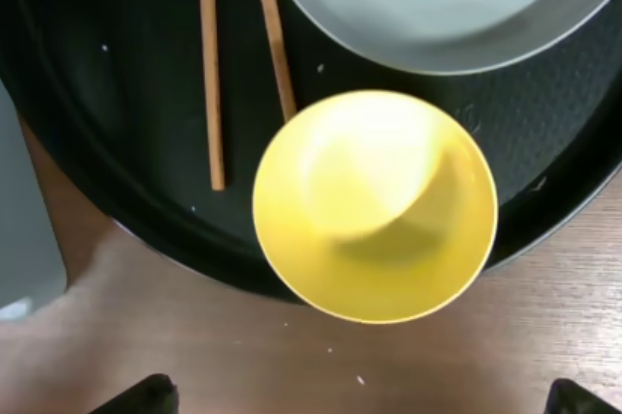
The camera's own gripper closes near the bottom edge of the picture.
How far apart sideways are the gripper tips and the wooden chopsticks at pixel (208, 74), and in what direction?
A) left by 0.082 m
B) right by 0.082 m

A

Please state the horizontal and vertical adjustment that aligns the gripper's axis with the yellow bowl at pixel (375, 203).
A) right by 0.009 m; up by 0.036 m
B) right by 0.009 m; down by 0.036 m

B

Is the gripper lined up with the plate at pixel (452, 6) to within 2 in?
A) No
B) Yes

A

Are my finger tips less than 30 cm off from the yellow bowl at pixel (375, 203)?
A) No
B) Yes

B

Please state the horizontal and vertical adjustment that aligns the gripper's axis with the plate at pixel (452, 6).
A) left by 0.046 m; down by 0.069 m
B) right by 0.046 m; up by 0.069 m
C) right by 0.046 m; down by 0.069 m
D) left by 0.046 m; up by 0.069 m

B

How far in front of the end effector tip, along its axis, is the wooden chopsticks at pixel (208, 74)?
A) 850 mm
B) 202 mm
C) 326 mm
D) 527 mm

B

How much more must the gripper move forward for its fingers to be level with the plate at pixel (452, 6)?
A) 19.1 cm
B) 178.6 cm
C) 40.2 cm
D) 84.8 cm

A

